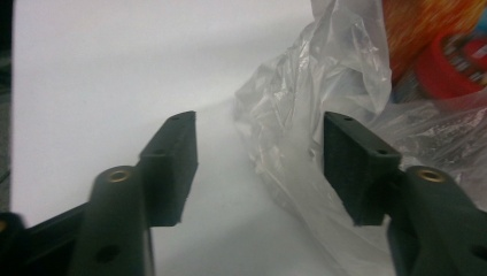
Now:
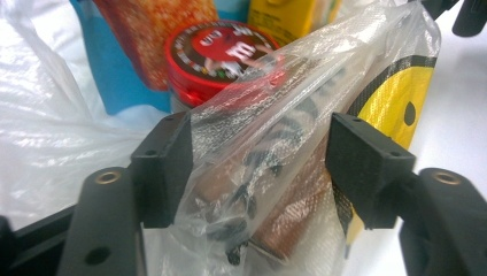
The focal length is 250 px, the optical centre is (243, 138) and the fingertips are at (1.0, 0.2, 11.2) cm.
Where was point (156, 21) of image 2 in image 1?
[422, 21]
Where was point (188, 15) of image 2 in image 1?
[450, 23]
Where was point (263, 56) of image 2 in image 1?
out of view
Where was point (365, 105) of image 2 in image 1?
out of view
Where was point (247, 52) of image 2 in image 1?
out of view
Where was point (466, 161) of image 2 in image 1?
out of view
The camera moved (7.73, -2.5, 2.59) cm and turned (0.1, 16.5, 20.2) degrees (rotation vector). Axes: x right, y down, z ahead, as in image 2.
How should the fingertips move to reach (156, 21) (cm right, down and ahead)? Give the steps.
In image 1: (422, 21)
Lens distortion: small
Corrected for the turn = (422, 21) rotated by (-0.1, -16.5, -20.2) degrees = (288, -1)
Shift in x = 288 − 156 = 132 px
Pixels from centre = 288 − 243 = 45 px
Depth = (focal length × move right − pixels from centre × move ahead) / shift = (250 × 7.73 − 45 × 2.59) / 132 = (1932.5 − 116.55) / 132 = 1815.95 / 132 = 13.8 cm
Right of the camera = (x − centre x) × depth / focal length = (156 − 243) × 13.8 / 250 = -4.8 cm
Down from the camera = (y − centre y) × depth / focal length = (21 − 138) × 13.8 / 250 = -6.5 cm
Offset = (right, down, depth) − fingertips = (-4.8, -6.5, 13.8) − (1.0, 0.2, 11.2) = (-5.8, -6.7, 2.6) cm
Would the fingertips close on that exact spot? no
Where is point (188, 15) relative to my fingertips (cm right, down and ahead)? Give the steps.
In image 1: (450, 23)
Lens distortion: small
Corrected for the turn = (450, 23) rotated by (-0.1, -16.5, -20.2) degrees = (309, -4)
Shift in x = 309 − 188 = 121 px
Pixels from centre = 309 − 243 = 66 px
Depth = (focal length × move right − pixels from centre × move ahead) / shift = (250 × 7.73 − 66 × 2.59) / 121 = (1932.5 − 170.94) / 121 = 1761.56 / 121 = 14.6 cm
Right of the camera = (x − centre x) × depth / focal length = (188 − 243) × 14.6 / 250 = -3.2 cm
Down from the camera = (y − centre y) × depth / focal length = (15 − 138) × 14.6 / 250 = -7.2 cm
Offset = (right, down, depth) − fingertips = (-3.2, -7.2, 14.6) − (1.0, 0.2, 11.2) = (-4.2, -7.4, 3.4) cm
Would the fingertips close on that exact spot? no
